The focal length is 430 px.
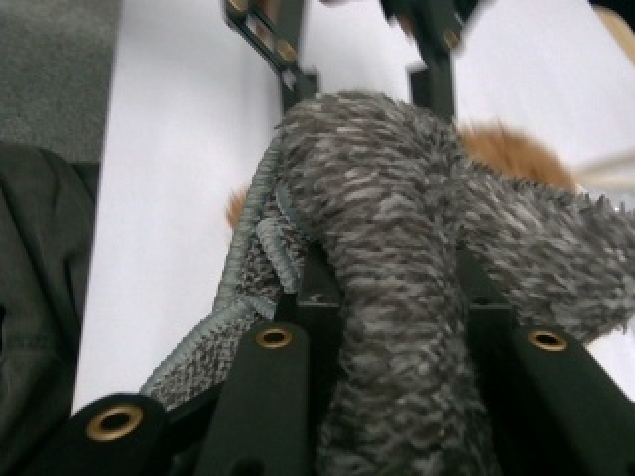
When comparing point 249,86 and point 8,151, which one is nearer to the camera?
point 249,86

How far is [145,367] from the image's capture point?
0.19 meters

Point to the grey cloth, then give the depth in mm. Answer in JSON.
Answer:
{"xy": [387, 229], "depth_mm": 78}

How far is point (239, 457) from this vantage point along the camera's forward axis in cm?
4.8

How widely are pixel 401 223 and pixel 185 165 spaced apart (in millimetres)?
195

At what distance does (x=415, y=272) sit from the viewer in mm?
74

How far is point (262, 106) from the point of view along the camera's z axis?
0.29 m

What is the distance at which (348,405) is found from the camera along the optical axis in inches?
2.66

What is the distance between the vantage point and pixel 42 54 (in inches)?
45.25

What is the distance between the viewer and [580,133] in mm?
362

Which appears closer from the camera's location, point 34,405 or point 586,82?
point 34,405

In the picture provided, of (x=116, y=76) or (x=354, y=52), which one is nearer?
(x=116, y=76)

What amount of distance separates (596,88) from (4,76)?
126.2 cm

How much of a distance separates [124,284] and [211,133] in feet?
0.35

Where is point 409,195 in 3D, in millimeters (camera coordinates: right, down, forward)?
(18, -8, 82)

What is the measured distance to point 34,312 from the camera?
0.907 feet

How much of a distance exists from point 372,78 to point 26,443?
324mm

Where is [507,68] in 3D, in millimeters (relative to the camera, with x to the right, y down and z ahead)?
(174, -155, 384)
